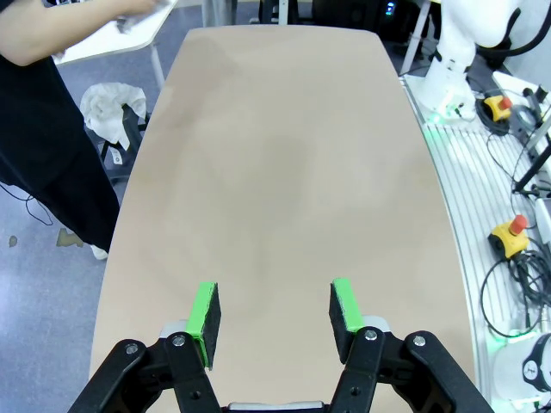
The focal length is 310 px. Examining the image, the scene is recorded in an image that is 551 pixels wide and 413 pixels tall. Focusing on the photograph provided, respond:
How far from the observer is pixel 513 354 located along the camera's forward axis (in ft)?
1.449

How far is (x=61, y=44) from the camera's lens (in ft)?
1.263

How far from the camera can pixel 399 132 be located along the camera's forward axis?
0.623 m

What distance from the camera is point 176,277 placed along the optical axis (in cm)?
45.9

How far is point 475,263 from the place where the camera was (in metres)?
0.616

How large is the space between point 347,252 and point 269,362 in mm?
209

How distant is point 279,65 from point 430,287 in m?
0.620

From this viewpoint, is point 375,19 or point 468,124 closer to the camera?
point 468,124

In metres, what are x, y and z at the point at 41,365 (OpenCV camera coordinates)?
(-1.154, 0.759, 1.100)

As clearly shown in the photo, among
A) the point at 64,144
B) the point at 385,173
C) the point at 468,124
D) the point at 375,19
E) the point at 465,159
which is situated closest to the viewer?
the point at 385,173

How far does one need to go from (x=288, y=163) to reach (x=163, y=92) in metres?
0.375

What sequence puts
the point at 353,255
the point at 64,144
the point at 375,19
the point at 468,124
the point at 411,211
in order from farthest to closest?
the point at 375,19 > the point at 468,124 > the point at 64,144 > the point at 411,211 > the point at 353,255

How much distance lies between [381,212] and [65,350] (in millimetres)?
1505

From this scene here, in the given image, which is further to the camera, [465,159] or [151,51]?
[151,51]

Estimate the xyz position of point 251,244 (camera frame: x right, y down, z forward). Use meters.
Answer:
(-0.035, 0.051, 0.489)

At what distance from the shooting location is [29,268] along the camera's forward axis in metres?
1.348

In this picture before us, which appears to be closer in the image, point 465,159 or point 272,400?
point 272,400

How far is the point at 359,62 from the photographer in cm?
75.7

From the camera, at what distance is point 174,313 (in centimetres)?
43.1

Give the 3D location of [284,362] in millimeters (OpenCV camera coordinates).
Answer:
(14, 208, 399)

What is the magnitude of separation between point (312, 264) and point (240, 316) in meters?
0.134

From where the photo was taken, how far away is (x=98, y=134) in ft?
4.209

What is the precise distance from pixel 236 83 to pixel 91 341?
128.5cm
